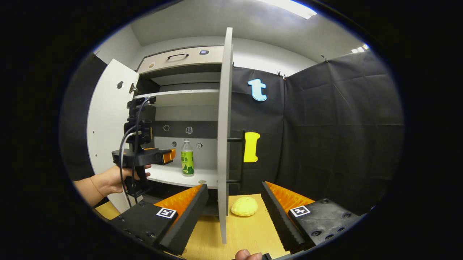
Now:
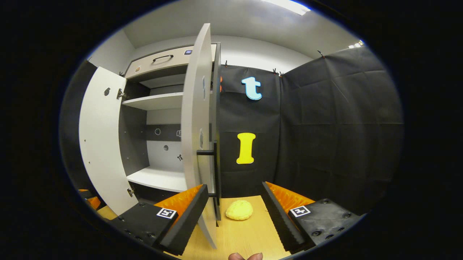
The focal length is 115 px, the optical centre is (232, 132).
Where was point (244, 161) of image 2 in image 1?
[249, 159]
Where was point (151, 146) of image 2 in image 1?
[159, 142]
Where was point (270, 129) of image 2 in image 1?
[273, 130]
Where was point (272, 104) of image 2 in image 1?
[276, 106]
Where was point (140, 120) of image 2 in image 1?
[149, 116]
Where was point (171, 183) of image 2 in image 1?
[181, 178]
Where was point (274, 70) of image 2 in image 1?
[278, 73]
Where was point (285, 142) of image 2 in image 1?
[288, 142]
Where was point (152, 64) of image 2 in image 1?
[167, 62]
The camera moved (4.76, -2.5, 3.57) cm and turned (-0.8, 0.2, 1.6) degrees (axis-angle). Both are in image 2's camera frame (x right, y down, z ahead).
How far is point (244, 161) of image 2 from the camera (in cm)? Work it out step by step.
Match in image 1: (249, 159)
Lens distortion: small
Without the rotation = (249, 159) rotated by (0.8, -0.2, -1.6) degrees = (249, 157)
Disparity in x = 249 - 244 = 5 px, too small to triangulate
Depth by eye: about 100.7 cm
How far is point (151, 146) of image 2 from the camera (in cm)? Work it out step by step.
Match in image 1: (159, 142)
Lens distortion: too large to triangulate
Depth by eye: about 65.6 cm
